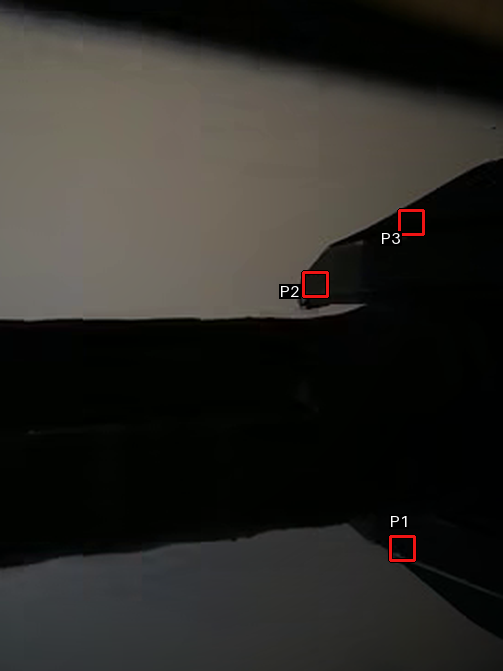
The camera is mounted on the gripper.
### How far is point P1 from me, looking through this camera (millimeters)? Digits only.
81

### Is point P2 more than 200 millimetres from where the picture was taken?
No

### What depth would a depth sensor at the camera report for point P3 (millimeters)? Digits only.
78

